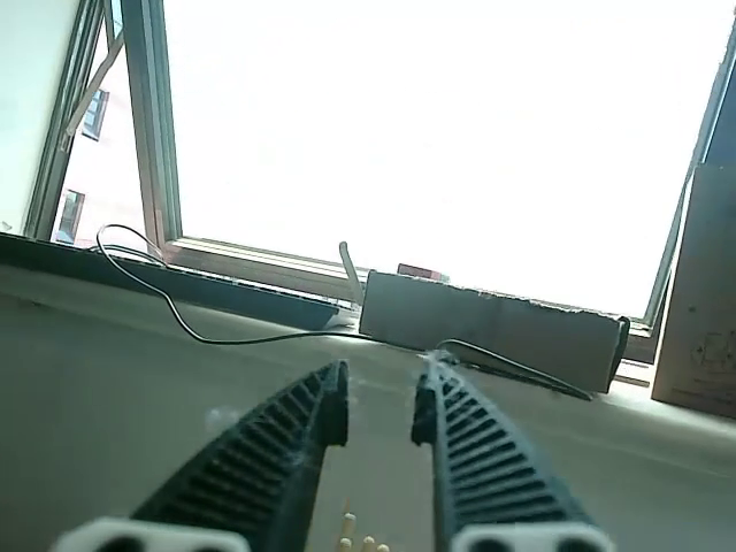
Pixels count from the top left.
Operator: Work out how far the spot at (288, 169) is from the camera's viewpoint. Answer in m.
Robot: 0.812 m
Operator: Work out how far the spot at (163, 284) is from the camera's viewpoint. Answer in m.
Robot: 0.440 m
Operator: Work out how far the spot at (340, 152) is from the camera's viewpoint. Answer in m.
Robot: 0.776 m
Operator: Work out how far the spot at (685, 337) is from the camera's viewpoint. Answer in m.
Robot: 0.402 m
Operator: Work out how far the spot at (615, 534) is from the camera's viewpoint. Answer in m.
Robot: 0.354 m
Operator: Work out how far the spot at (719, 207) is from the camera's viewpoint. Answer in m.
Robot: 0.396 m
